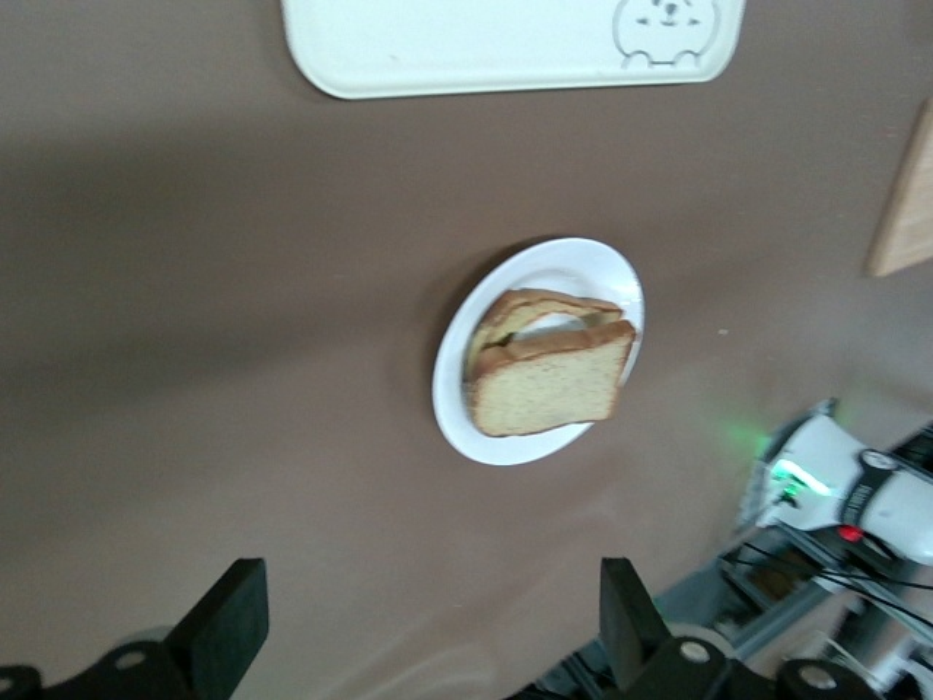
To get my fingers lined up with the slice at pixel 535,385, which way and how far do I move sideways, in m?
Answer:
right by 0.064
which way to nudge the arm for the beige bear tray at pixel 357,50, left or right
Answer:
left
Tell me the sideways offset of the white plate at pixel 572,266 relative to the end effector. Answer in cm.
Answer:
right by 9.6
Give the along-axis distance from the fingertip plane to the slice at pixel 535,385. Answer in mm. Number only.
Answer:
313
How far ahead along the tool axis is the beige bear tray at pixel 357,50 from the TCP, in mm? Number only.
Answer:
201
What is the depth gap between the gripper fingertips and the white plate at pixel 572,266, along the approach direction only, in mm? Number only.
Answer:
329
